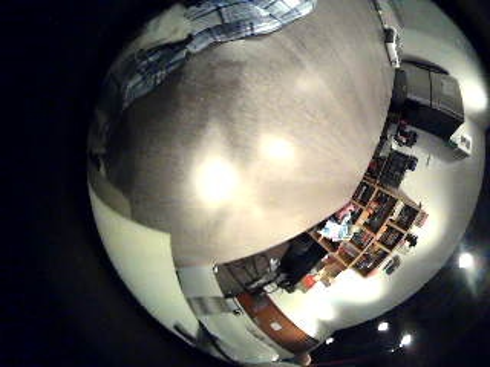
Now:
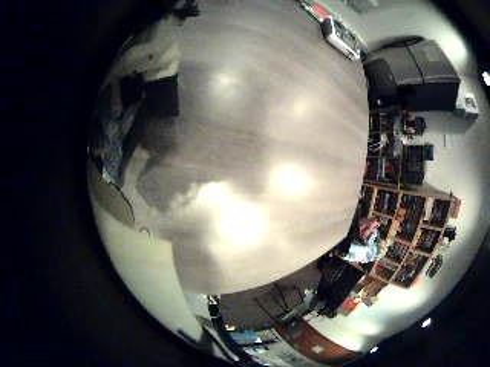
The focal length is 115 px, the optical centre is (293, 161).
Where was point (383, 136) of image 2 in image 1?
[378, 136]
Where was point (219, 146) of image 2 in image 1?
[339, 80]
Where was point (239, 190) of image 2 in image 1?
[336, 124]
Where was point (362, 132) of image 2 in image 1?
[382, 122]
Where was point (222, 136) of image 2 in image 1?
[342, 75]
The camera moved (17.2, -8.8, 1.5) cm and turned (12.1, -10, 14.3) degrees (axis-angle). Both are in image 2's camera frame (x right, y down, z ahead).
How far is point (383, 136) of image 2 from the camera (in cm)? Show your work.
Match in image 1: (378, 136)
Lens distortion: too large to triangulate
Estimated depth ≈ 142.9 cm
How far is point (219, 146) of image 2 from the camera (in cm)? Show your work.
Match in image 1: (339, 80)
Lens distortion: too large to triangulate
Estimated depth ≈ 14.4 cm
